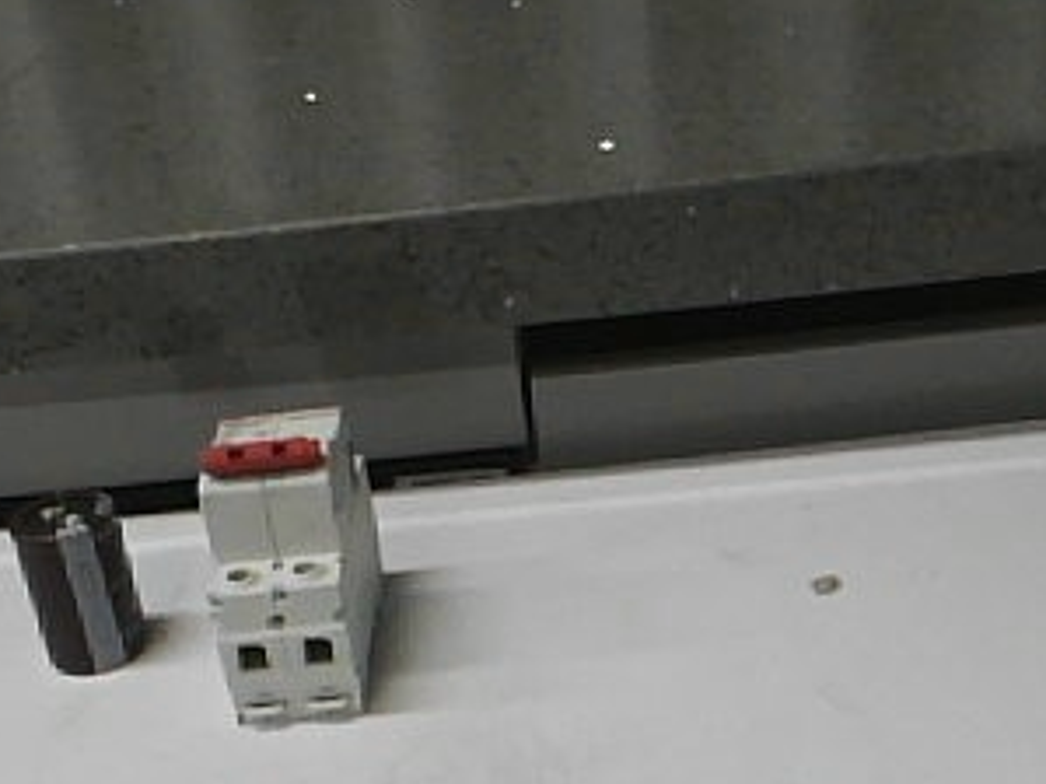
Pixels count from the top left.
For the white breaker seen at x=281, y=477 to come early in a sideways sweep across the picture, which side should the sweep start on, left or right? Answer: left
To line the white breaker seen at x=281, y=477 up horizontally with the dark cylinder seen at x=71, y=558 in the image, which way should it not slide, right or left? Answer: right
